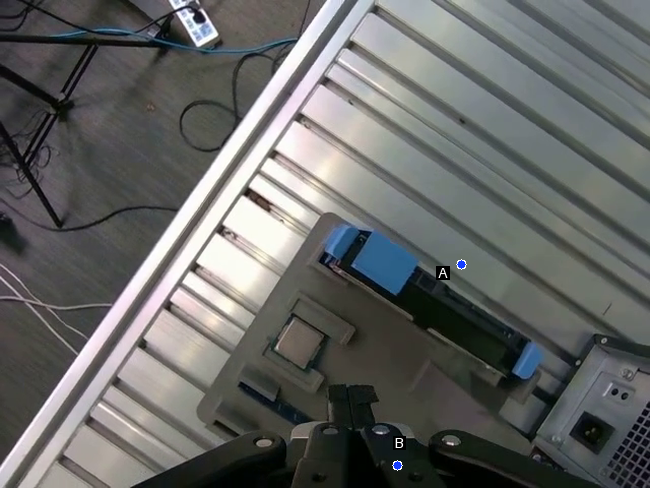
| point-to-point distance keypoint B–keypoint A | 11.0 inches |
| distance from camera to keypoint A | 13.9 inches |
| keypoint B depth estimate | 3.7 inches |
